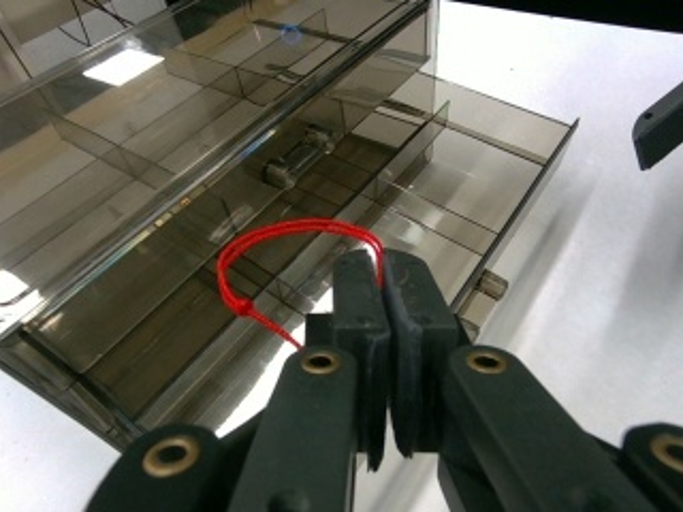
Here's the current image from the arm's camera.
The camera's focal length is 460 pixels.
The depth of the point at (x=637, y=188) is 28 cm.
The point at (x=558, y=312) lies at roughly 23 cm from the camera.
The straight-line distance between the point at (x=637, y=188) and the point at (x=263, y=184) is 23 cm.
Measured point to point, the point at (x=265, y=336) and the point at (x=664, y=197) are 24 cm apart.
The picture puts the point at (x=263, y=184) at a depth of 18 cm.
